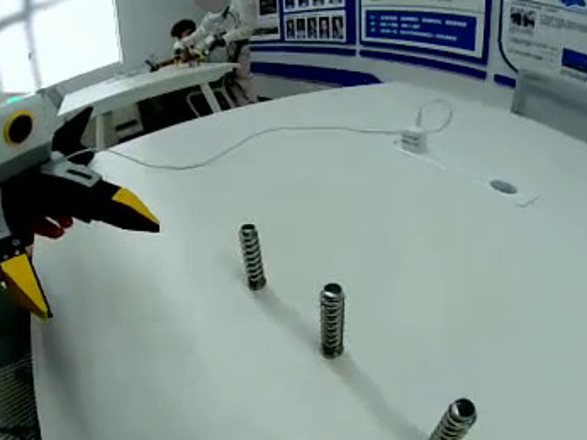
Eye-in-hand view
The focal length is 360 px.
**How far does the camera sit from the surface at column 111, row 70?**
366.9 cm

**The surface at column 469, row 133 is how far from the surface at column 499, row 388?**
61.7 cm

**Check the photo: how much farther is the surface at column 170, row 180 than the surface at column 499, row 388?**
33.5 cm

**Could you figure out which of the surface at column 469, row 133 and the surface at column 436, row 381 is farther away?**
the surface at column 469, row 133

